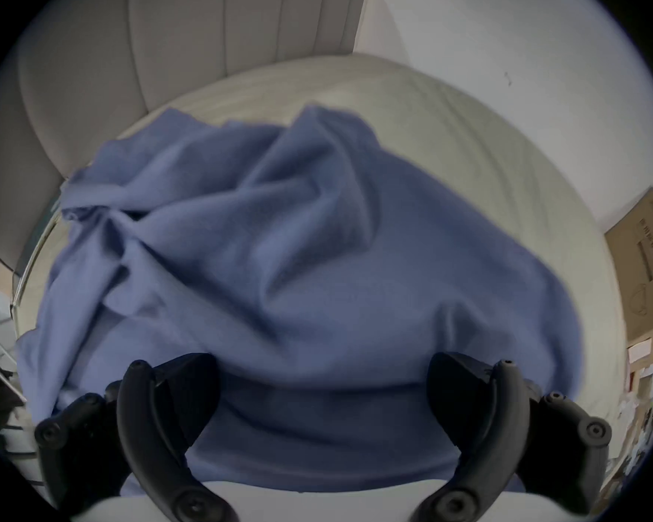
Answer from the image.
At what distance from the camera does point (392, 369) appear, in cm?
The camera is 11.2 centimetres from point (392, 369).
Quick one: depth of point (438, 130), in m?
The depth is 0.219 metres.
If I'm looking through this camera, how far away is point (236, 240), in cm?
Maybe 11.9 centimetres.
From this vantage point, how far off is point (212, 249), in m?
Looks like 0.117 metres.
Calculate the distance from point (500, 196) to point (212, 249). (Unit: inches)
About 10.8 inches apart.
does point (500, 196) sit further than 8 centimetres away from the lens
Yes
